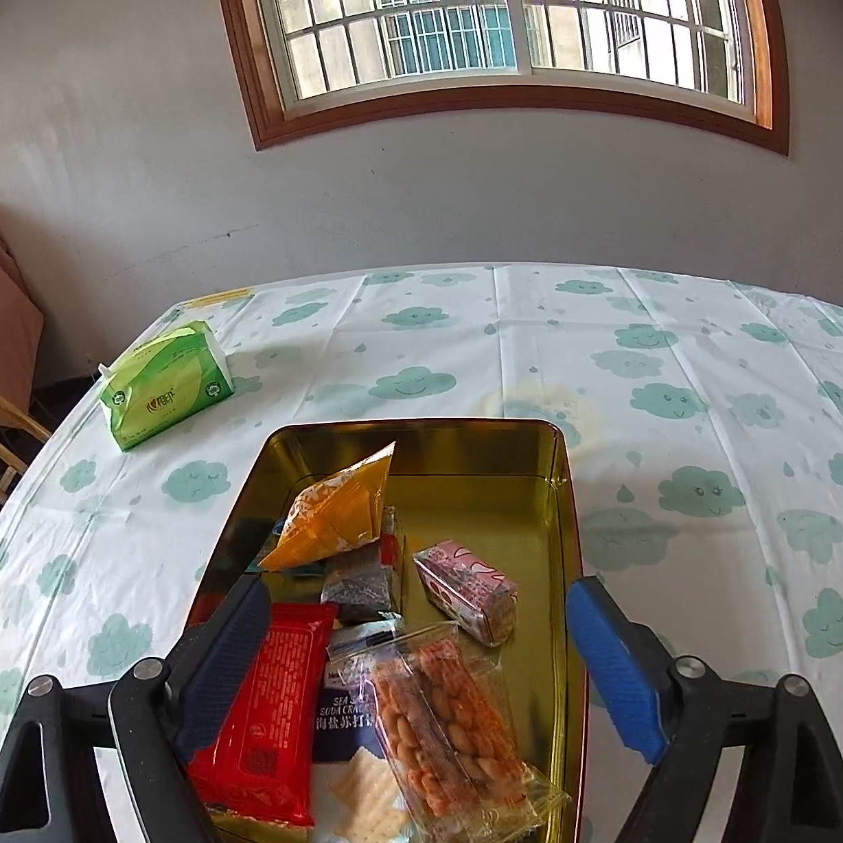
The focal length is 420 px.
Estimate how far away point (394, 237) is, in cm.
108.1
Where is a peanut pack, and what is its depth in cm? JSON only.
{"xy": [448, 728], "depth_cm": 13.6}
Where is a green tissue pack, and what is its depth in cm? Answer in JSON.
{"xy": [167, 391], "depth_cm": 34.0}
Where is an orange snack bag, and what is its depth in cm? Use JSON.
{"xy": [338, 511], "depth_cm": 19.8}
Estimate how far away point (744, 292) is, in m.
0.414
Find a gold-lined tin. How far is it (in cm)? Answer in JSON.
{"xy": [489, 443], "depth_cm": 24.2}
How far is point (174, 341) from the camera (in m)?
0.346
